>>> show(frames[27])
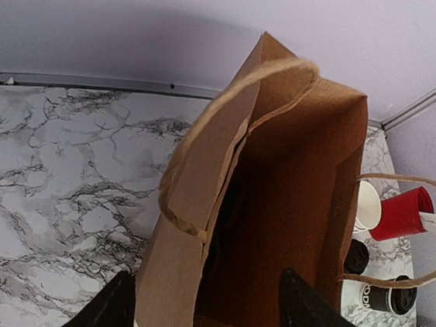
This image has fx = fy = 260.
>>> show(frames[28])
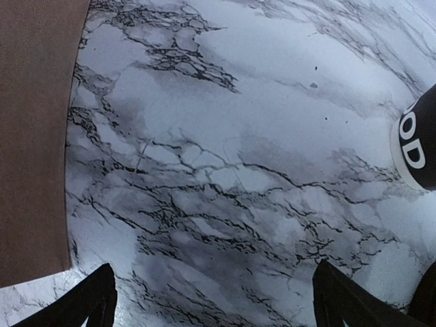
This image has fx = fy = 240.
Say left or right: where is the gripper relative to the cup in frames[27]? Left.
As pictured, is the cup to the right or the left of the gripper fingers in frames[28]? Right.
